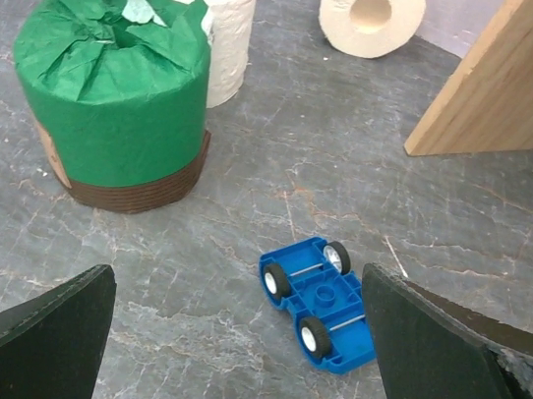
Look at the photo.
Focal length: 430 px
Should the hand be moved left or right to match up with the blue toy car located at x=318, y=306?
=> right
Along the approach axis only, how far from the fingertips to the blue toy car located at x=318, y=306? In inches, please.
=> 2.0
